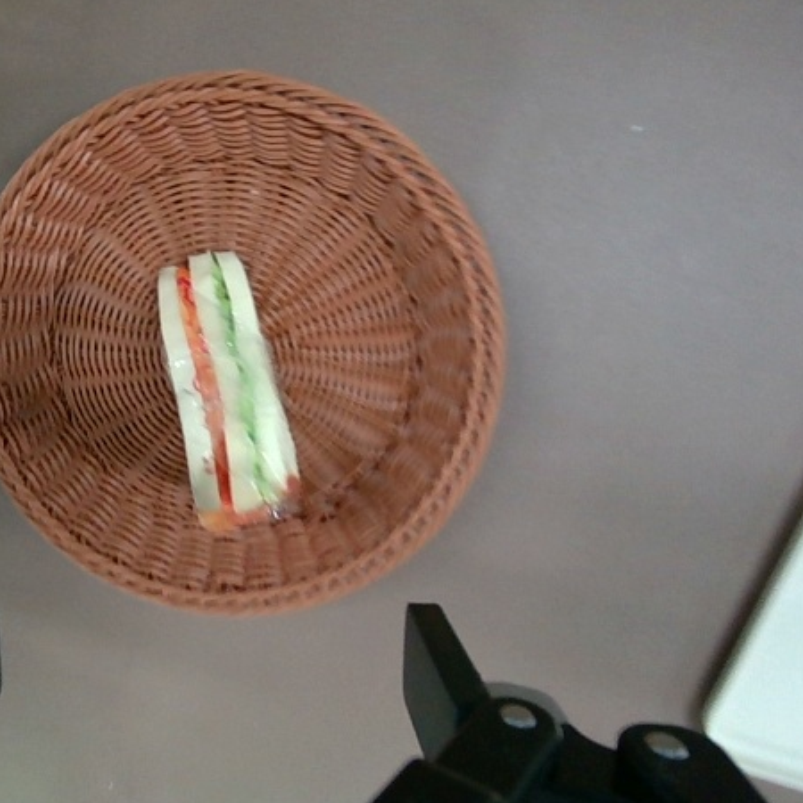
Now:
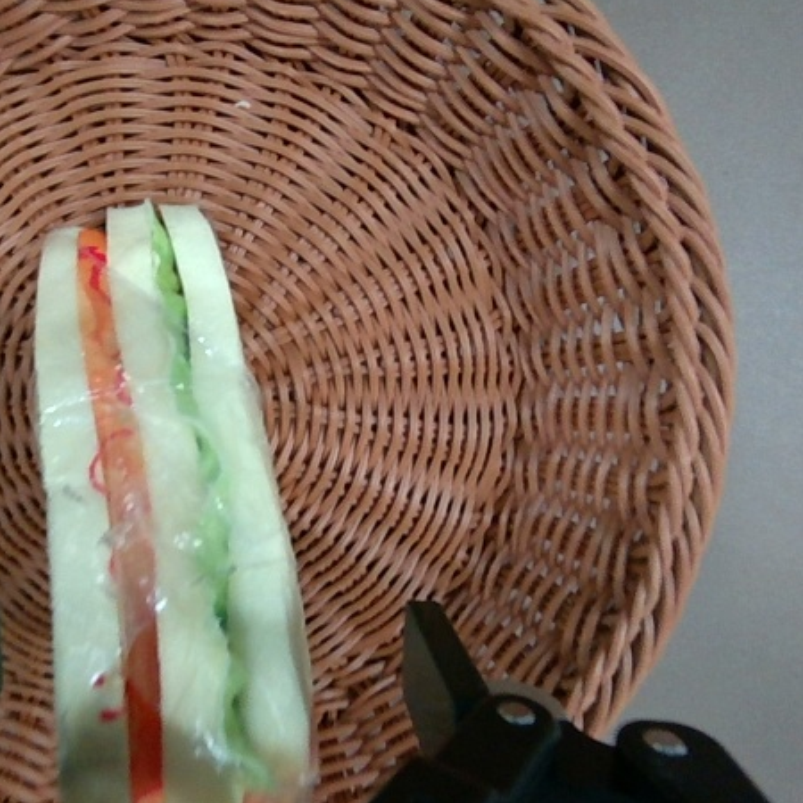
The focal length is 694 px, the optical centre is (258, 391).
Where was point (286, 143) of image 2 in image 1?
[278, 211]
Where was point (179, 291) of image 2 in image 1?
[227, 297]
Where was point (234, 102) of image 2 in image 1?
[249, 191]
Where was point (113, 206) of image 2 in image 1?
[191, 253]
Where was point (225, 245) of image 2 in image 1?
[250, 268]
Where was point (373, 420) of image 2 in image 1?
[334, 354]
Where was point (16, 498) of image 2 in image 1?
[150, 408]
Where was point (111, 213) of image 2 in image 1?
[191, 259]
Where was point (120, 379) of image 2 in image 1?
[202, 342]
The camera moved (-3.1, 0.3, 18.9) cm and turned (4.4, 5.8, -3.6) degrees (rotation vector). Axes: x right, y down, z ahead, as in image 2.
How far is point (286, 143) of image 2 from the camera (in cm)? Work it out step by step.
In image 1: (278, 211)
Lens distortion: small
With the camera's turn undone = (278, 211) rotated by (-4.4, -5.8, 3.6) degrees = (217, 266)
Parallax in y = 266 − 143 = 123 px
Pixels from centre = 266 − 391 = -125 px
Depth = (focal length × move down − pixels from centre × move ahead) / parallax = (694 × 0.3 − (-125) × 18.9) / 123 = (208.2 − (-2362.5)) / 123 = 2570.7 / 123 = 20.9 cm
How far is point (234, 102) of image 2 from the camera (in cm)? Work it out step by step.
In image 1: (249, 191)
Lens distortion: small
With the camera's turn undone = (249, 191) rotated by (-4.4, -5.8, 3.6) degrees = (190, 244)
Parallax in y = 244 − 102 = 142 px
Pixels from centre = 244 − 391 = -147 px
Depth = (focal length × move down − pixels from centre × move ahead) / parallax = (694 × 0.3 − (-147) × 18.9) / 142 = (208.2 − (-2778.3)) / 142 = 2986.5 / 142 = 21.0 cm
